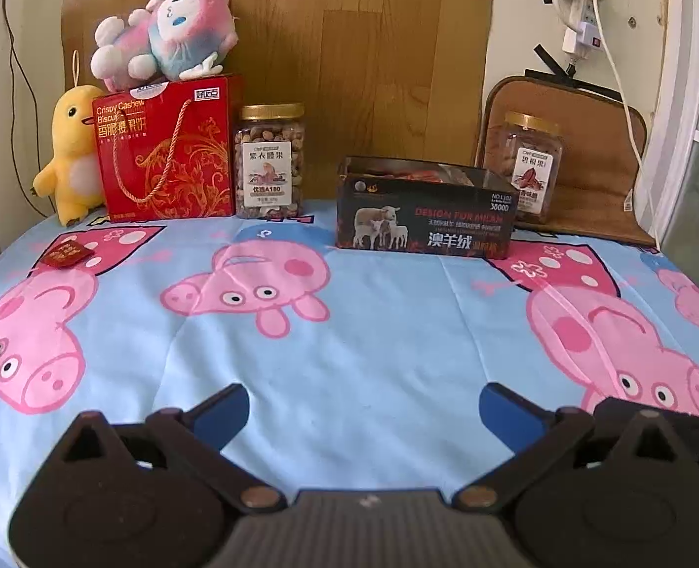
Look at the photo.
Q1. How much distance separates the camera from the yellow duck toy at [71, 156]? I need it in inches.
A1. The depth is 16 inches.

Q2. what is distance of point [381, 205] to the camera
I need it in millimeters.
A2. It's about 380 millimeters away.

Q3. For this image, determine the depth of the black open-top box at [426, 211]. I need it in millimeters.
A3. I'd say 381 millimeters.

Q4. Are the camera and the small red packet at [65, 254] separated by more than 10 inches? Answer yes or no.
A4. yes

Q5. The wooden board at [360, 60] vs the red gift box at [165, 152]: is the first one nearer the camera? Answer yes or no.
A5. no

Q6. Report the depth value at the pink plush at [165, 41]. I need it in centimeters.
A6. I'd estimate 36 centimeters.

